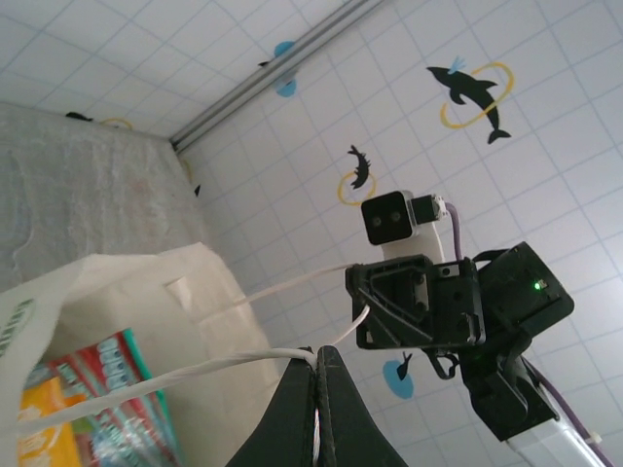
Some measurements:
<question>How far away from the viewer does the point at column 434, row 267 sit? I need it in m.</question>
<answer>Around 0.299 meters.</answer>
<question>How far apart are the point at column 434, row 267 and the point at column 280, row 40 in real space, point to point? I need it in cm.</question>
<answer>Around 58.8 centimeters.</answer>
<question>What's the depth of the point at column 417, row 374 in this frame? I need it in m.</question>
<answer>Around 0.752 meters.</answer>
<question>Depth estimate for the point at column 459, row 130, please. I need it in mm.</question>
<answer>Around 687 millimeters.</answer>
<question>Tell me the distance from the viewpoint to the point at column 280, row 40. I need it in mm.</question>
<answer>Around 711 millimeters.</answer>
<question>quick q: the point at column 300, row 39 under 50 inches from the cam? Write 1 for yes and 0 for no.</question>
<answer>1</answer>
